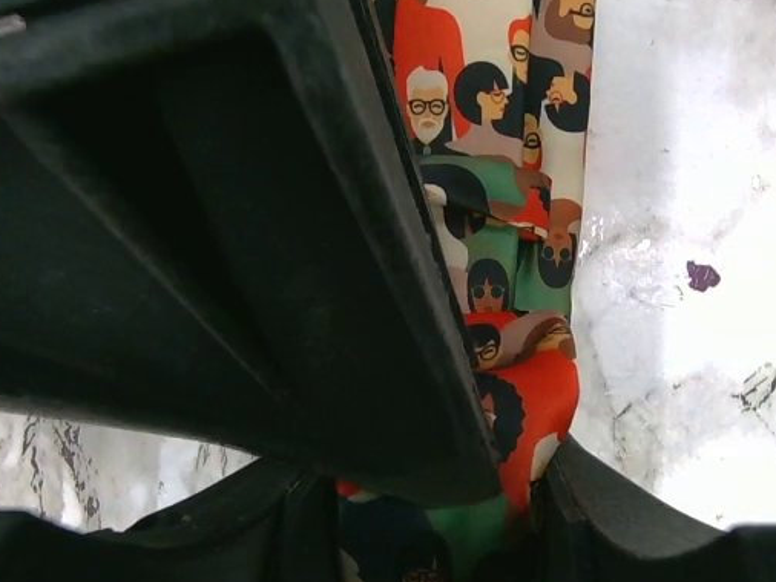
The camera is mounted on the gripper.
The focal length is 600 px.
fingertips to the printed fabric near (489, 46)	3.6in
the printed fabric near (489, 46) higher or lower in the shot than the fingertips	higher
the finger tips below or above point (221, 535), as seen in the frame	above
